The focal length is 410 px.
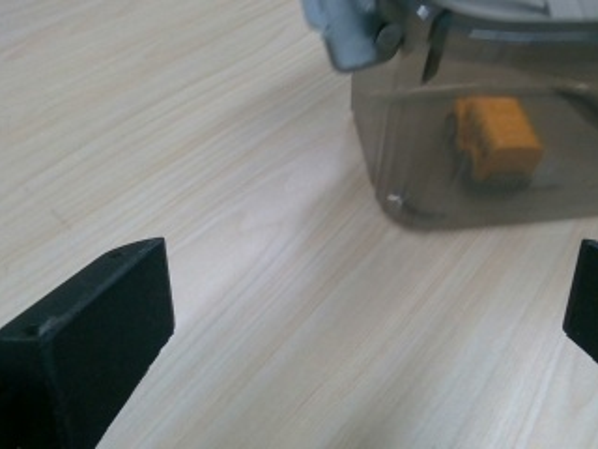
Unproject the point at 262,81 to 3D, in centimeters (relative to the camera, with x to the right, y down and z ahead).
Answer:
(-2.6, -10.6, 30.4)

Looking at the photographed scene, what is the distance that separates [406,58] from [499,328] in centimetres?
13.6

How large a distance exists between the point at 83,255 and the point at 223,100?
139mm

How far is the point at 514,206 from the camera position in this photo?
0.769 ft

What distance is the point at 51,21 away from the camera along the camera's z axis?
13.75 inches

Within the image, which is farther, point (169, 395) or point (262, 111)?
point (262, 111)

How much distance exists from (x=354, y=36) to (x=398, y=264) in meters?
0.12

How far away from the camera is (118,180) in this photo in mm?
248

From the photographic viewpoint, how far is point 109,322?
6.7 centimetres

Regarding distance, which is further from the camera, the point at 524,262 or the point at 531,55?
the point at 524,262

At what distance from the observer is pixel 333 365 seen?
18.5cm

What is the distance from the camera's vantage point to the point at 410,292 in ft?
0.67

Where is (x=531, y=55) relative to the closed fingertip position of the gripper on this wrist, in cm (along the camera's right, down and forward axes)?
(5.2, -5.9, 0.6)

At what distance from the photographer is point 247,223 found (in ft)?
0.75

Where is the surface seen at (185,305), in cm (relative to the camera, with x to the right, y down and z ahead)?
(-5.4, 4.0, 20.2)

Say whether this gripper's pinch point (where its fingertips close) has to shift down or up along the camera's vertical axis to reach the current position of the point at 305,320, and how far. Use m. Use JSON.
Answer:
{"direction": "down", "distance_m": 0.039}

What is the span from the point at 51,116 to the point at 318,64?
19.0 centimetres

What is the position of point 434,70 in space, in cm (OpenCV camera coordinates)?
(4.7, -5.3, 13.6)

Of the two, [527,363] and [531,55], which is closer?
[531,55]

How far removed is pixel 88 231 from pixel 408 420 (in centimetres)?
18.8

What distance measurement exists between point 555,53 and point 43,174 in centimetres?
26.6

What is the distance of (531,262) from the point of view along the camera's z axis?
214mm

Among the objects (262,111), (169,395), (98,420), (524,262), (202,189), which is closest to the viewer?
(98,420)

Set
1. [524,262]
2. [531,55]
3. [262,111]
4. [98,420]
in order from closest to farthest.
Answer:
1. [98,420]
2. [531,55]
3. [524,262]
4. [262,111]

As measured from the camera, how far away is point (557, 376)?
17.9 centimetres

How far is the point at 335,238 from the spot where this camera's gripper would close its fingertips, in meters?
0.11

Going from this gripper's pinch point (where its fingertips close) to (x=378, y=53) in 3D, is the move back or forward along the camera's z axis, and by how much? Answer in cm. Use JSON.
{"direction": "forward", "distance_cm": 4.0}
